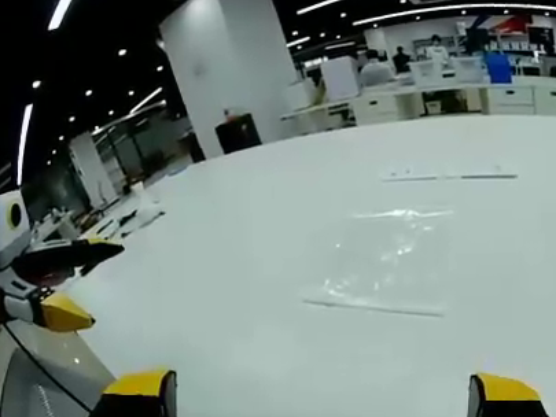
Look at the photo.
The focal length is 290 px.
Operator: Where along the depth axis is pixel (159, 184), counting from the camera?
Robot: Close to 162.8 centimetres.
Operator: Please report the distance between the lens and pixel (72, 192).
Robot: That's 437.2 centimetres.
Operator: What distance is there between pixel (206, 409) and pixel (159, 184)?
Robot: Somewhere around 156.3 centimetres.
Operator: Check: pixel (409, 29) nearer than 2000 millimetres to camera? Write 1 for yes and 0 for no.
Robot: 0
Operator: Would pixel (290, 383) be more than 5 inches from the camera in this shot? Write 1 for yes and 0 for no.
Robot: 1
